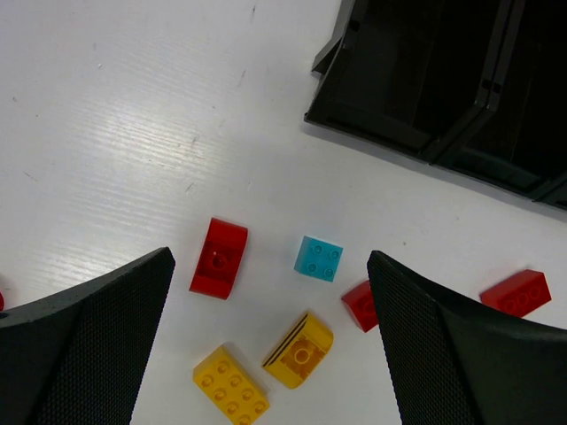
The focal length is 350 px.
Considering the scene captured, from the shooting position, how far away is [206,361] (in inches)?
11.22

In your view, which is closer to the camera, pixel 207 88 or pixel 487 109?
pixel 487 109

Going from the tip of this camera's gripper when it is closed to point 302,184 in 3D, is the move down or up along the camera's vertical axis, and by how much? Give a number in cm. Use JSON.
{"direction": "up", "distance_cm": 4.4}

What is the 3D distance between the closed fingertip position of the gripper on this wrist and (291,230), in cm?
15.6

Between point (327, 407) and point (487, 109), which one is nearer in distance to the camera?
point (487, 109)

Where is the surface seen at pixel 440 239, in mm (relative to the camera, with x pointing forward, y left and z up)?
(339, -156, -24)

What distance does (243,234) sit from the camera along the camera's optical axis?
0.917 ft

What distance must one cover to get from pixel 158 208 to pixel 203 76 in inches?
4.49

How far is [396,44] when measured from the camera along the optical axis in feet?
1.042

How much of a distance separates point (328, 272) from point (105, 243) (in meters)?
0.181

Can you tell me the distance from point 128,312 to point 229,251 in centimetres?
16.5

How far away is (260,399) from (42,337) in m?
0.253

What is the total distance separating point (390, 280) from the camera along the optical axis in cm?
12.0

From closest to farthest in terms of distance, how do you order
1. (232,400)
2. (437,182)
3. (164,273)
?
1. (164,273)
2. (232,400)
3. (437,182)

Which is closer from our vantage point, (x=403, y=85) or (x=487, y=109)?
(x=487, y=109)

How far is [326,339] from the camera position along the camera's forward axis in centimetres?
29.7

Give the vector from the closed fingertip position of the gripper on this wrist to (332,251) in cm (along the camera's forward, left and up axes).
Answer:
(14.2, -4.8, -1.3)

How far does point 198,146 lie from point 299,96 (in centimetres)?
9.8

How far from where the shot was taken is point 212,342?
293 millimetres

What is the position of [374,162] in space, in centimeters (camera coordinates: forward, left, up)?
(31.9, -8.5, 4.8)

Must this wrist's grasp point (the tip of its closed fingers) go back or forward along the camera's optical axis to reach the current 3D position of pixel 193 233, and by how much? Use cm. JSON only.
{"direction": "forward", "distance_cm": 13.7}

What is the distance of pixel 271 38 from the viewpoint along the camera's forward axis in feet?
0.965

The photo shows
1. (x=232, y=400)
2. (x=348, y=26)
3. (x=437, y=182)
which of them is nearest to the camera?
(x=348, y=26)

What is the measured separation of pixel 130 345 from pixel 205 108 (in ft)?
0.711

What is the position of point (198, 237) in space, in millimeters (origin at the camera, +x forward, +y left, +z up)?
(287, 70, -19)

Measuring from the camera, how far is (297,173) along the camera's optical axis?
0.304 m

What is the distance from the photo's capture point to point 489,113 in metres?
0.257
